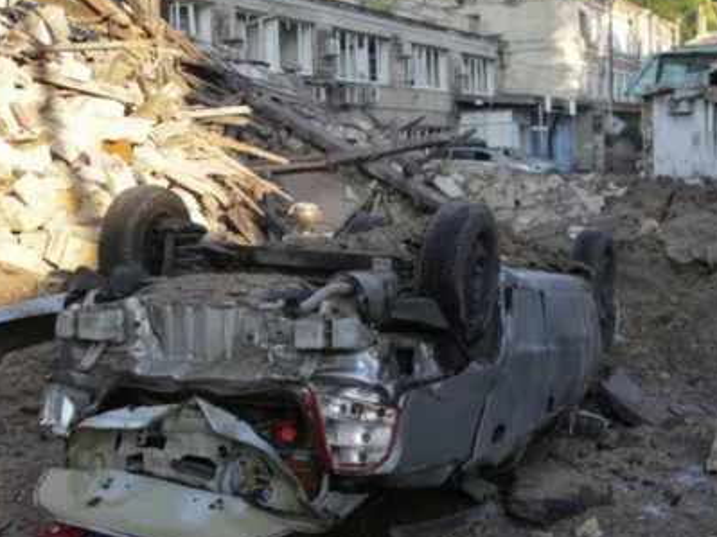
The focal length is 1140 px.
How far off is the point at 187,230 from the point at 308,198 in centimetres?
946

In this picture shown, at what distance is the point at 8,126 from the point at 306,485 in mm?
8560

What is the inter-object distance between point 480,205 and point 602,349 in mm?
3398

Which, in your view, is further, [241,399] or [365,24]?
[365,24]

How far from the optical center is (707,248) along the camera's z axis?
500 inches

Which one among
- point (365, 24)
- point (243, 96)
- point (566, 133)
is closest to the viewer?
point (243, 96)

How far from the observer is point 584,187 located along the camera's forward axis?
2746cm

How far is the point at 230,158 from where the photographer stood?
14.9 metres

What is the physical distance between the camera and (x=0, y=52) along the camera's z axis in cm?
1307

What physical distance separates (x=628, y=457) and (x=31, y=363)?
4.57m

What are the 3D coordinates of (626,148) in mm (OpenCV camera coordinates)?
(11690, -5263, 49727)

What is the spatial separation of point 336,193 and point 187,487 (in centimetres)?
1175

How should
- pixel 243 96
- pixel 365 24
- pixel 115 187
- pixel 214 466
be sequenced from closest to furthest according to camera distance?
pixel 214 466
pixel 115 187
pixel 243 96
pixel 365 24

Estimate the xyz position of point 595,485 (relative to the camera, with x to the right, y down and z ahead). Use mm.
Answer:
(1427, 1306, 6904)

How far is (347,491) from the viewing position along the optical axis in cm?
518

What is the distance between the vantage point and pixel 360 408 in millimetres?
5065

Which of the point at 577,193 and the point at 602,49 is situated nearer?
the point at 577,193

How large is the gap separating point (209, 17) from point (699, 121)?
16.5 m

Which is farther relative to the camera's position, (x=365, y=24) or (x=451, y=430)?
(x=365, y=24)

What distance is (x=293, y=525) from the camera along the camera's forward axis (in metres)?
4.92

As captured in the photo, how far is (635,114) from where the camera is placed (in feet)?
179

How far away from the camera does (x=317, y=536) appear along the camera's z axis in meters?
5.95

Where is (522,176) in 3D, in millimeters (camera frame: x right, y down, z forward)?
(4000, -2245, 27879)
